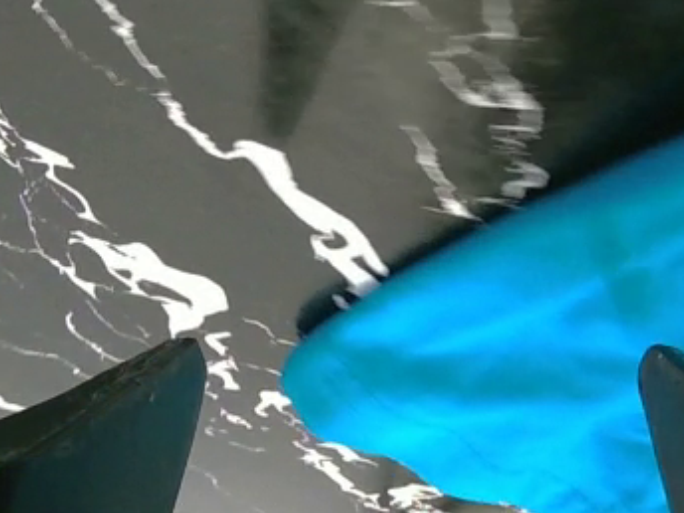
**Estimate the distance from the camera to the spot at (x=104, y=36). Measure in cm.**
Approximately 13.6 centimetres

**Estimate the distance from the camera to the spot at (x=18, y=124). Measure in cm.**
Approximately 16.0 centimetres

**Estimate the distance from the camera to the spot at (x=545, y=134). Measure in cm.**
Approximately 13.0 centimetres

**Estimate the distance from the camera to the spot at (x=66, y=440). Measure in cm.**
Approximately 9.9 centimetres

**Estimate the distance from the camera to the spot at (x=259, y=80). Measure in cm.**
Approximately 13.6 centimetres

